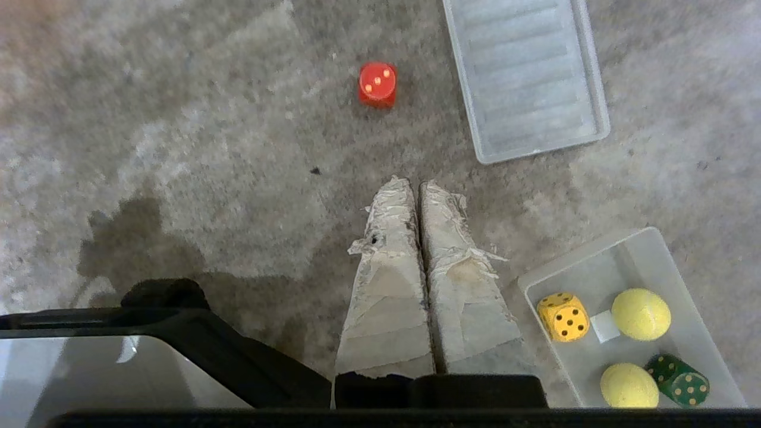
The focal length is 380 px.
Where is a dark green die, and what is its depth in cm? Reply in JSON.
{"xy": [678, 380], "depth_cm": 47.9}
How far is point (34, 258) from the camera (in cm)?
59.2
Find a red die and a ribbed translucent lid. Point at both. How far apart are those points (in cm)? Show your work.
Red die: pixel (377, 84), depth: about 48.9 cm
Ribbed translucent lid: pixel (526, 77), depth: about 52.3 cm
Offset in the image plane: about 20.6 cm
Depth offset = 52.3 - 48.9 = 3.4 cm
Straight-line distance = sqrt(offset in the image plane^2 + depth offset^2) = sqrt(20.6^2 + 3.4^2) = 20.9 cm
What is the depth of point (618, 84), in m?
0.517
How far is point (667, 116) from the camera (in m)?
0.515
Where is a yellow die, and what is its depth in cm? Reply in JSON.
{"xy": [562, 317], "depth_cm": 48.9}
